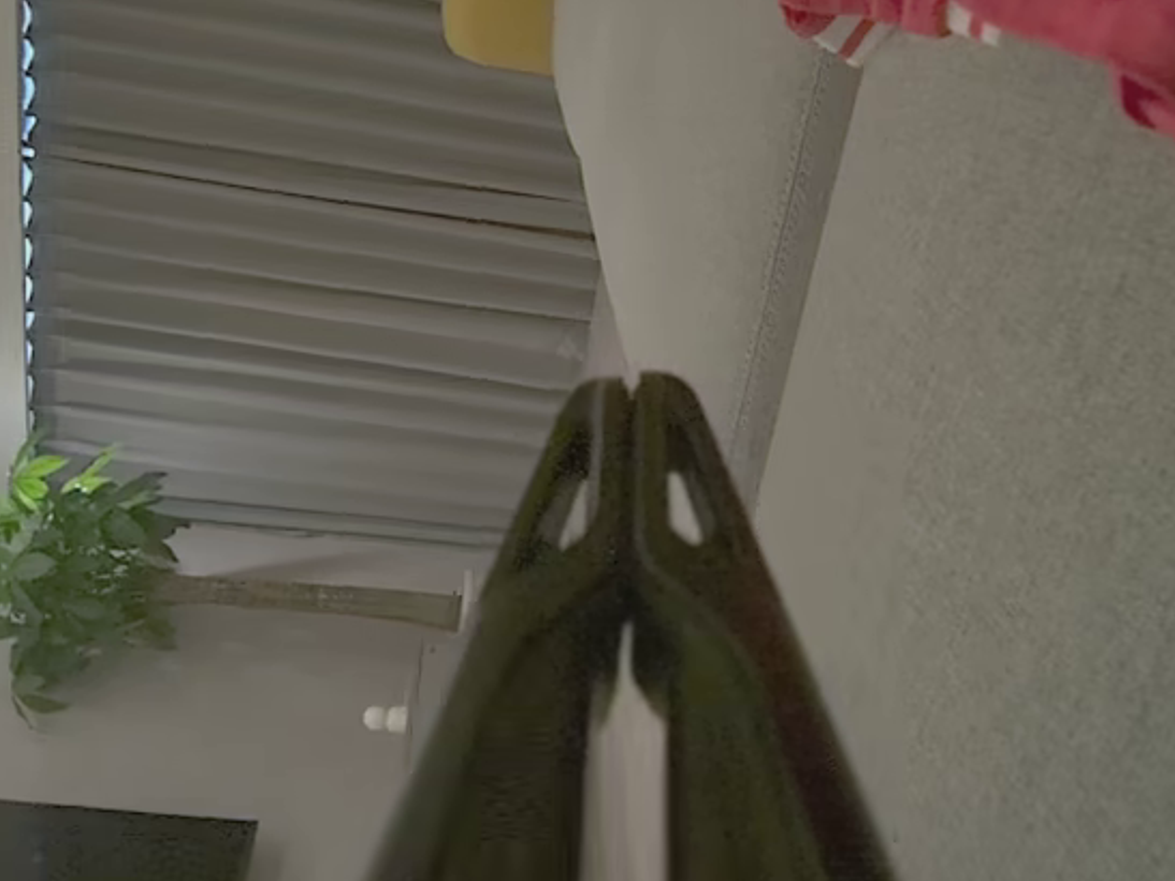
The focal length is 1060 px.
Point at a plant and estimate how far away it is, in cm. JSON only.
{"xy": [61, 549], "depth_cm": 323.1}
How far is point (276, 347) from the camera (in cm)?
393.2
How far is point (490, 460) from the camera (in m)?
4.159
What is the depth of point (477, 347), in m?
3.991
